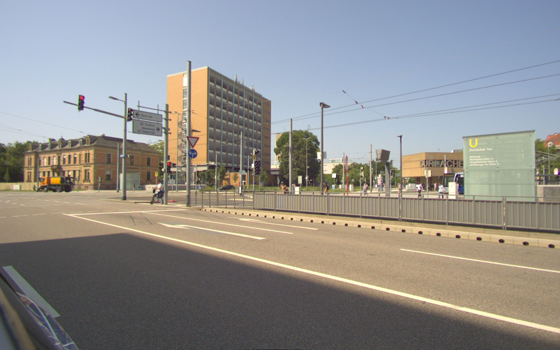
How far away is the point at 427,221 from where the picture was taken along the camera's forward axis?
9.91 metres

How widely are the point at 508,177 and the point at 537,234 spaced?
11.3m

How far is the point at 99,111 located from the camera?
57.2 ft

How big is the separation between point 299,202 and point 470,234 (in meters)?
6.46

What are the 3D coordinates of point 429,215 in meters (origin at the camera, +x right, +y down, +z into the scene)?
(5.00, 1.30, 9.46)

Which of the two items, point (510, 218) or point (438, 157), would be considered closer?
point (510, 218)

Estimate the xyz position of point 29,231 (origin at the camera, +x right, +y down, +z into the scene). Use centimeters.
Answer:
(-744, 167, 879)

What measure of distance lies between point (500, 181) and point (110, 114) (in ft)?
77.7

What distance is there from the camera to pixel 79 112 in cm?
1658

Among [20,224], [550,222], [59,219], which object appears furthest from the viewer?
[59,219]

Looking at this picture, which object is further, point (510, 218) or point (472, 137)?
point (472, 137)

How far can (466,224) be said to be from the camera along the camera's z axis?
8991 millimetres

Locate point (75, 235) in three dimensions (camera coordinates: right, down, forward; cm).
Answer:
(-535, 160, 780)

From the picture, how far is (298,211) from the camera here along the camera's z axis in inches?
522

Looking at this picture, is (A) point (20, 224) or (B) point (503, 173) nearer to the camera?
(A) point (20, 224)

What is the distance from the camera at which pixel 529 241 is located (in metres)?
7.42

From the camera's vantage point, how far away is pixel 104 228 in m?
9.06

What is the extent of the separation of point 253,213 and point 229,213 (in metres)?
1.68

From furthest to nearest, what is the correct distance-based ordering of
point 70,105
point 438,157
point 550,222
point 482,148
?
1. point 438,157
2. point 482,148
3. point 70,105
4. point 550,222

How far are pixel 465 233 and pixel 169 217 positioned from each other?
1076 centimetres

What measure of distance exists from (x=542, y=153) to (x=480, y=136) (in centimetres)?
339

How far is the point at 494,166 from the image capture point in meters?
17.2

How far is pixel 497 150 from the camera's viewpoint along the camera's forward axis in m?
17.1
